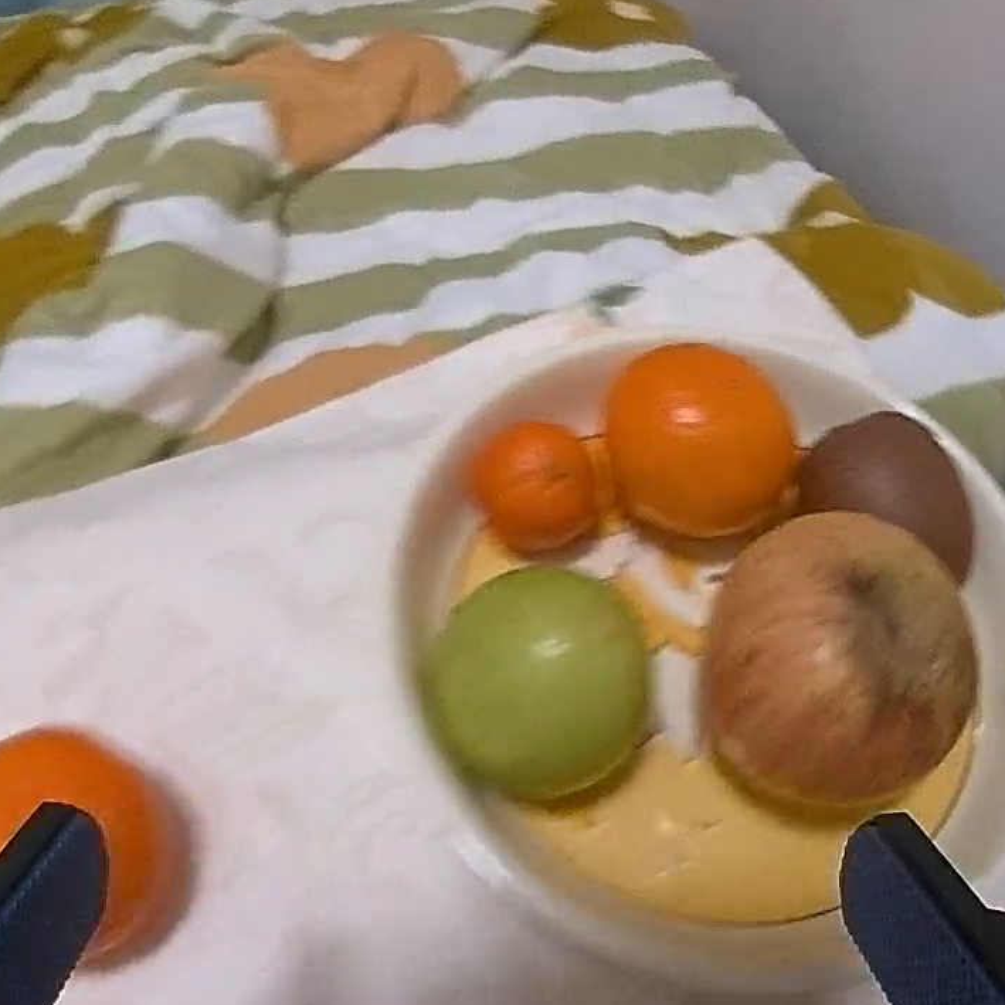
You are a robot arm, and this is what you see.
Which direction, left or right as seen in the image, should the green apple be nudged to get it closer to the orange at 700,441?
right

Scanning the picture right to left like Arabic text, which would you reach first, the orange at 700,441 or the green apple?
the orange

